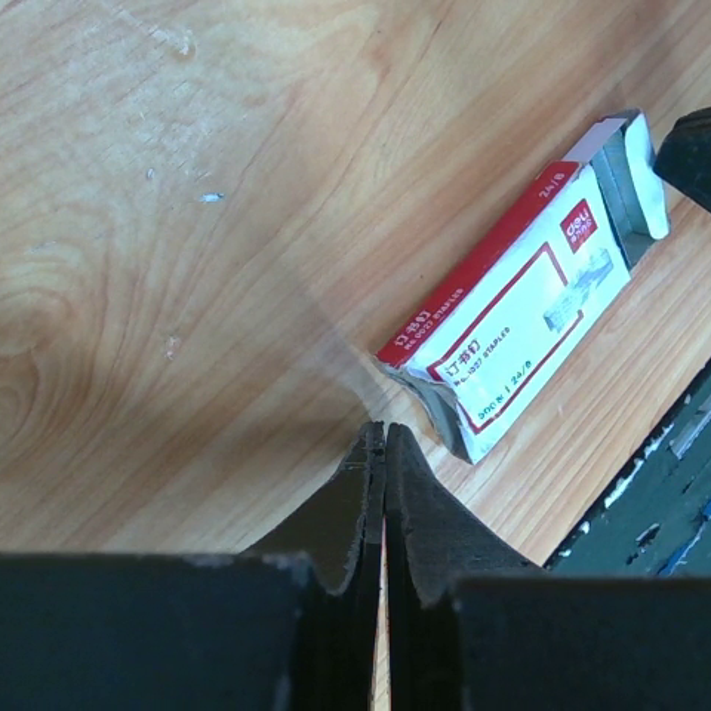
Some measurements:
the box measured length: 8.4 centimetres
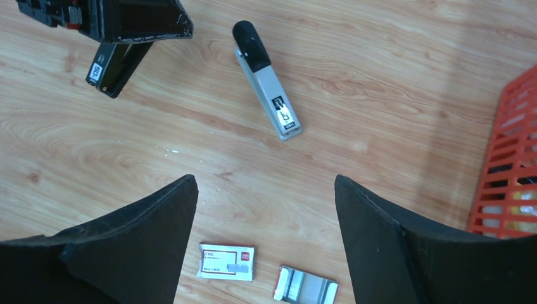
the white-and-red printed box measured length: 6.5 centimetres
